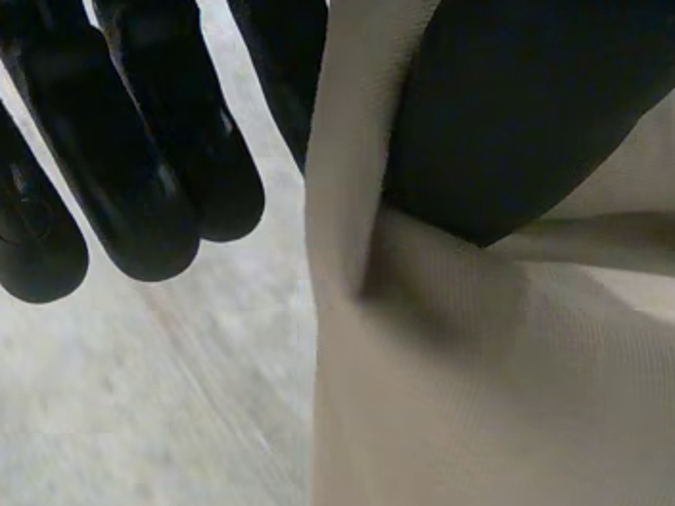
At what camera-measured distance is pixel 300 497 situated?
598mm

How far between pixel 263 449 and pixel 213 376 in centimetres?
7.5

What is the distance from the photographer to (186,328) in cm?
64.9

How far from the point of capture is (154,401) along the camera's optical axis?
616mm

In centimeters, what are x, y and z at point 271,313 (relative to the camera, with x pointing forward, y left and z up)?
(66.4, 6.0, -5.4)

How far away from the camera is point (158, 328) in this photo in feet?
2.118

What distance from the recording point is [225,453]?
60.6 cm

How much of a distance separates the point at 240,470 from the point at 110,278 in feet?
0.672

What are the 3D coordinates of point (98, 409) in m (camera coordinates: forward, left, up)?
(0.606, 0.200, -0.131)

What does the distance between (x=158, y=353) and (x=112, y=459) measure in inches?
3.84

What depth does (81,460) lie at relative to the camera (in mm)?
584

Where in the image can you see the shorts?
(581, 491)

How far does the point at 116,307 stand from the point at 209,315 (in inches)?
3.31

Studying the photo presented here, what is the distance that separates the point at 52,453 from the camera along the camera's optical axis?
1.915 ft

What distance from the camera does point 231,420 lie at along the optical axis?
0.619 metres
